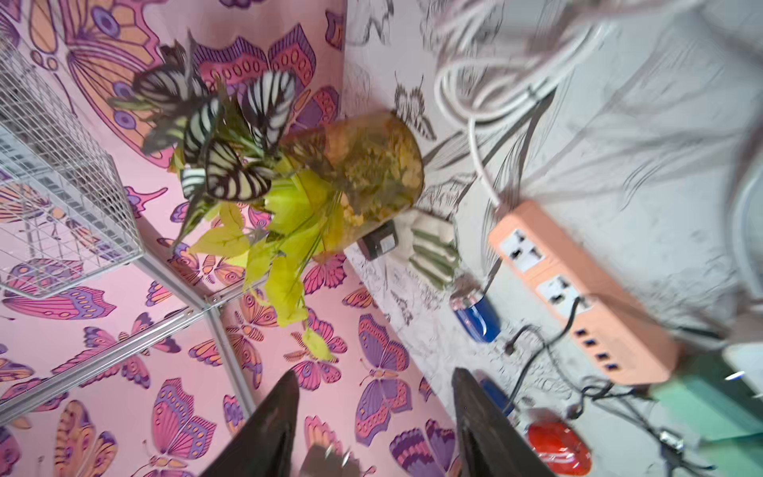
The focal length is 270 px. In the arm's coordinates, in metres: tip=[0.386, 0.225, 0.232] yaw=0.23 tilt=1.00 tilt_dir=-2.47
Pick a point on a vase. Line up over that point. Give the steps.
Vase: pixel (372, 165)
Where the gripper would land: (643, 163)
Offset right in the picture ~ -0.209 m
Offset up in the picture ~ -0.086 m
Picture right, in the arm's axes = (cos(yaw), sin(yaw)) = (cos(0.23), sin(0.23)) = (0.974, 0.228)
Picture up, in the arm's axes = (-sin(yaw), cos(yaw)) = (-0.228, 0.974)
Move = offset right * picture right + offset up * picture up = -0.209 * (0.974, 0.228) + (-0.086) * (-0.228, 0.974) = (-0.184, -0.131) m
Goal = tip + move = (0.386, 0.225) + (-0.184, -0.131) = (0.202, 0.094) m
Length of the move = sqrt((-0.184)**2 + (-0.131)**2) = 0.226 m
Lined up before moving (within 0.02 m)? 0.226 >= 0.02, so no
